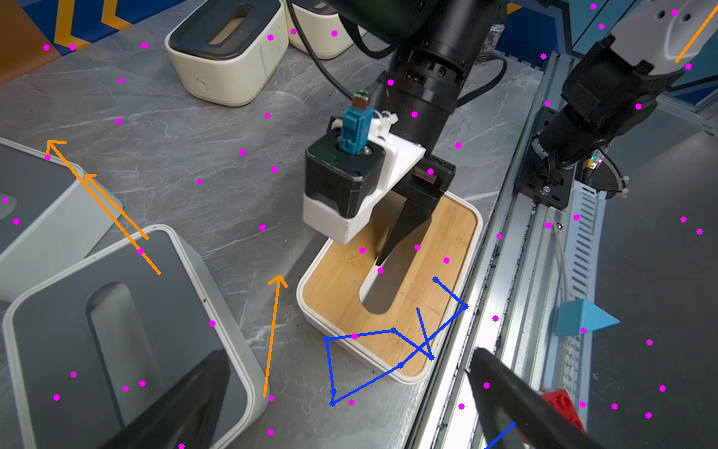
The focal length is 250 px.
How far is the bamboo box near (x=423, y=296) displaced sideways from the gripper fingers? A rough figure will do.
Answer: right: 0.06 m
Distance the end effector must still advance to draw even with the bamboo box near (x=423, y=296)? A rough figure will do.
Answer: 0.10 m
